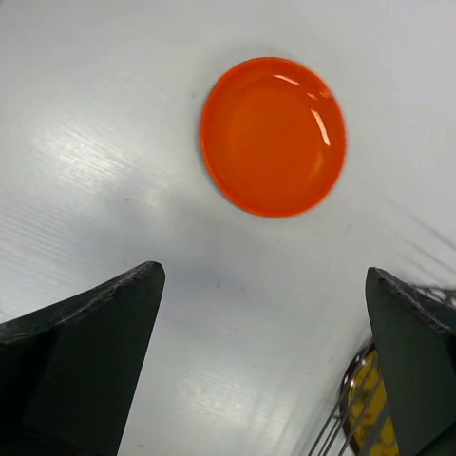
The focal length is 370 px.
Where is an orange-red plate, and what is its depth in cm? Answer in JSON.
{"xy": [272, 128], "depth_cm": 37.5}
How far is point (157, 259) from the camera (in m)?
0.350
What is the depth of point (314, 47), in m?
0.388
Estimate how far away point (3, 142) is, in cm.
29.7
